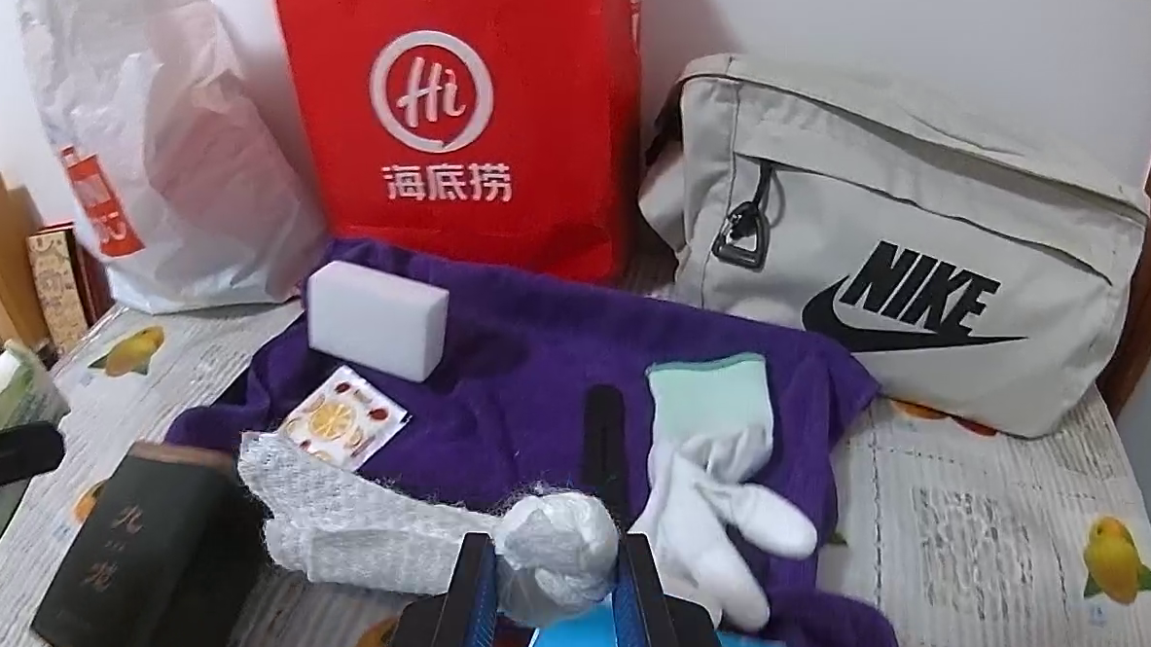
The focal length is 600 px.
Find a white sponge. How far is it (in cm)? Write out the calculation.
Pixel: (377, 318)
Edge pixels: (361, 366), (388, 272)
Size in the image = √((388 − 361)² + (366 − 272)²) = 98 px
Physical size ≈ 5.9 cm
Distance from the camera = focal length × physical size ÷ size in the image = 600 × 5.9 ÷ 98 = 36.1 cm
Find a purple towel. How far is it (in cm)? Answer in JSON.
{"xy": [543, 360], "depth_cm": 37.8}
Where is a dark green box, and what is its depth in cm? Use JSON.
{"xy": [145, 565], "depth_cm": 20.7}
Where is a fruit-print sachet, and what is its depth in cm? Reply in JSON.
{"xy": [340, 426], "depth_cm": 33.4}
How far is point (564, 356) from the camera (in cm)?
37.8
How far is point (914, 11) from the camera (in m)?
0.316
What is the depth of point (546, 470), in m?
0.314
